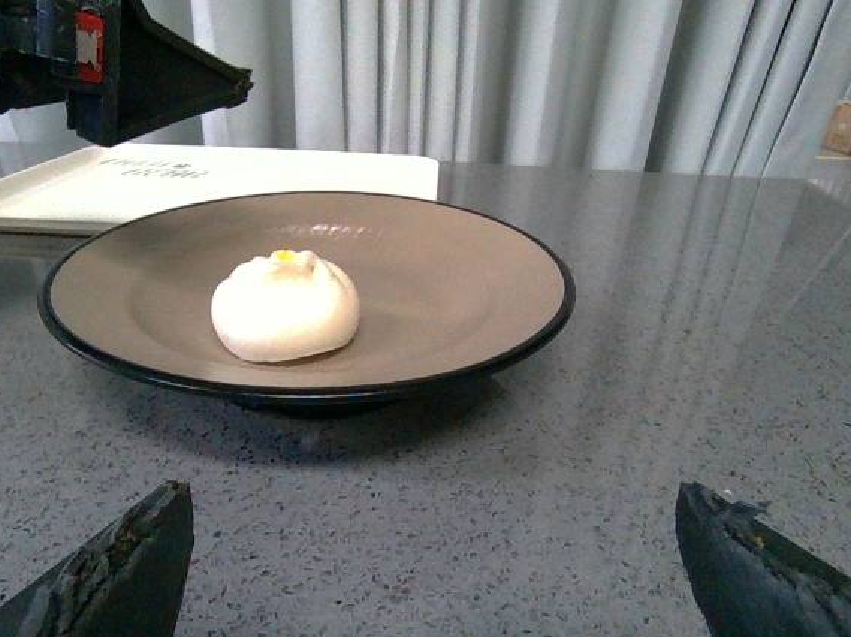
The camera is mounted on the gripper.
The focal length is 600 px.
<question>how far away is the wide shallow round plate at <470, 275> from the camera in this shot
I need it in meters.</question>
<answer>0.292m</answer>
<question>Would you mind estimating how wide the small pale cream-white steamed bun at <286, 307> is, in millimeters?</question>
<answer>57mm</answer>
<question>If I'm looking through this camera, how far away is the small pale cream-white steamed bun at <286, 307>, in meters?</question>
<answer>0.218m</answer>
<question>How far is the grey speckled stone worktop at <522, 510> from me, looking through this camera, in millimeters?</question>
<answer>200mm</answer>
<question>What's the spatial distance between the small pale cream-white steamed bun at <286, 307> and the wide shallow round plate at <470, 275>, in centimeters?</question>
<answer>11.1cm</answer>
